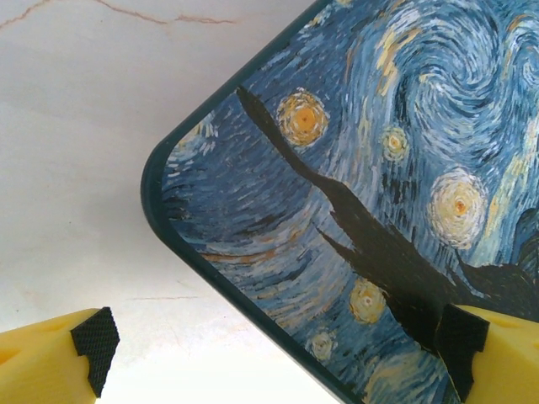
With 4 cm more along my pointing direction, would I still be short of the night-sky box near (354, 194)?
no
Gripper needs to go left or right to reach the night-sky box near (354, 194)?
right
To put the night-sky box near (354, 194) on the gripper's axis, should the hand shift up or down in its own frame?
up
